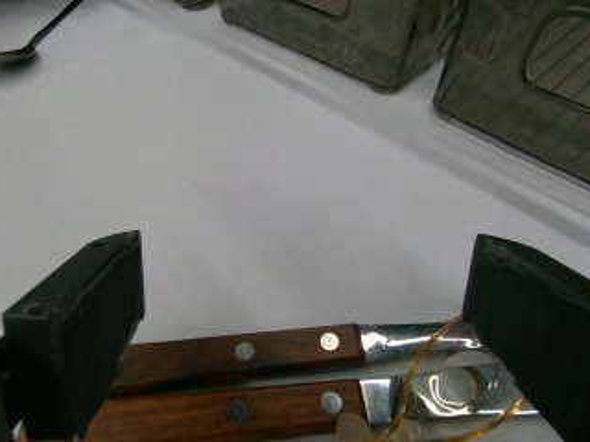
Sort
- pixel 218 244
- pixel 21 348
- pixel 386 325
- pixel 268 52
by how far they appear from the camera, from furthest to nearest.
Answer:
1. pixel 268 52
2. pixel 218 244
3. pixel 386 325
4. pixel 21 348

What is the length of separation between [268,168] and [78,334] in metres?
0.136

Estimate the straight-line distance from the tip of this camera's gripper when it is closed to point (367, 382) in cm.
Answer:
4.7

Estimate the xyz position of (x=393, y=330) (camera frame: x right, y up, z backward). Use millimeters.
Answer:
(31, -35, -132)

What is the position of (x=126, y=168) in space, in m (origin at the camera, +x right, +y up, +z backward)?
(-0.082, 0.025, -0.188)

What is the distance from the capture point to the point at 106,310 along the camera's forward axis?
0.069 meters

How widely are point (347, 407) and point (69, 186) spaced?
0.506 ft

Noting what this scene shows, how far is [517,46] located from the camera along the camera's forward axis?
16.7cm

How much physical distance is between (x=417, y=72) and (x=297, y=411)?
7.57 inches

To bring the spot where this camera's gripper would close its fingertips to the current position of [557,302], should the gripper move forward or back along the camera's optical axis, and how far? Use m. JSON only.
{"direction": "back", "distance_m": 0.043}

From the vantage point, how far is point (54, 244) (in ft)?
0.522

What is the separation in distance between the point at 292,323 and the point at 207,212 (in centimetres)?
6.2

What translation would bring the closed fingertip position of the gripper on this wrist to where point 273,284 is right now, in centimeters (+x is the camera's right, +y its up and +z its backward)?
(-0.8, -1.7, -3.5)

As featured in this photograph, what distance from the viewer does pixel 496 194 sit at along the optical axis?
0.178m

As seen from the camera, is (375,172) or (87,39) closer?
(375,172)

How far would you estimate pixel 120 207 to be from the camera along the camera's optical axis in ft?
0.564

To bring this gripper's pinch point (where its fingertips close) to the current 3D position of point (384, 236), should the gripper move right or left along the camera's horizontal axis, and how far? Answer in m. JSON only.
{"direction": "right", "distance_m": 0.035}

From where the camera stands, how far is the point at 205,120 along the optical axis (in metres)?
0.211

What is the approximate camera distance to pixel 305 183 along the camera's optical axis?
0.594 feet

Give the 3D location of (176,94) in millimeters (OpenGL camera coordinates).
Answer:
(-69, 73, -227)

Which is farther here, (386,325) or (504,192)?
(504,192)

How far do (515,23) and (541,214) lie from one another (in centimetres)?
7.7

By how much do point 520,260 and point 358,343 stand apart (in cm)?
6.1

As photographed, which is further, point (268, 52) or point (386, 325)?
point (268, 52)

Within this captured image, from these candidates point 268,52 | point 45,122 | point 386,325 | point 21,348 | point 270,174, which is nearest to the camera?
point 21,348

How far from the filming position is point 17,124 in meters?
0.212

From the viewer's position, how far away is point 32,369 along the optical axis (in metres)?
0.056
